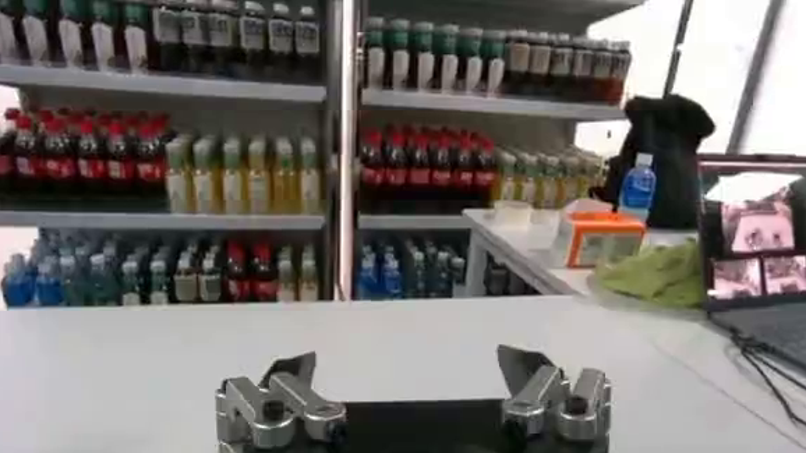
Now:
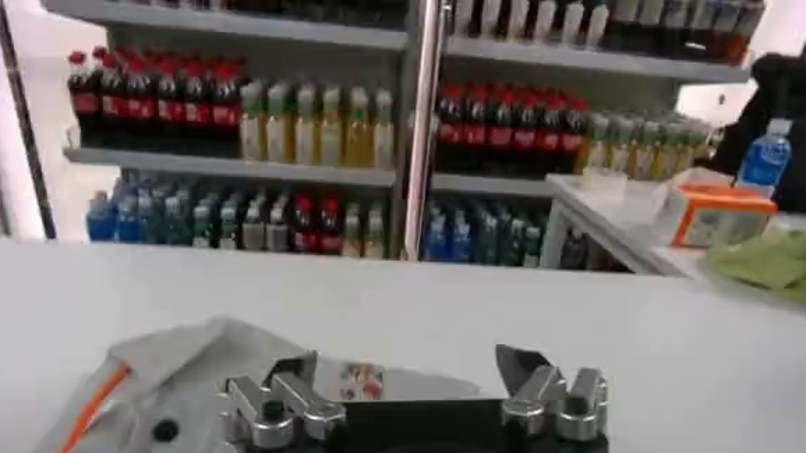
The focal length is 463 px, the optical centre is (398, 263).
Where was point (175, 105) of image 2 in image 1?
[96, 163]
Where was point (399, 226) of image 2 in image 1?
[331, 266]
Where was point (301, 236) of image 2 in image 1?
[235, 283]
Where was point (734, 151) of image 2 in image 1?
[615, 180]
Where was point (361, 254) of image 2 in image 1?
[296, 297]
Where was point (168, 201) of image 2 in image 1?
[92, 259]
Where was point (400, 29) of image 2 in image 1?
[319, 84]
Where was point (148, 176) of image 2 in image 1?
[69, 235]
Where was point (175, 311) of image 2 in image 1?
[107, 367]
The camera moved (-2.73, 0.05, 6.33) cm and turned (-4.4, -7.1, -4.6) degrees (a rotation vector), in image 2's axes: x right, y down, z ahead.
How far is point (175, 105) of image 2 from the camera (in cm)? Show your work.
Match in image 1: (96, 163)
Lens distortion: small
Corrected for the turn = (96, 163) rotated by (4.4, 7.1, 4.6) degrees = (176, 113)
Parallax in y = 113 - 105 = 8 px, too small to triangulate
Estimated depth ~ 120.6 cm
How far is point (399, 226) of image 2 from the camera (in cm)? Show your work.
Match in image 1: (331, 266)
Lens distortion: small
Corrected for the turn = (331, 266) rotated by (4.4, 7.1, 4.6) degrees = (390, 227)
Parallax in x = 390 - 399 = -9 px, too small to triangulate
Estimated depth ~ 132.9 cm
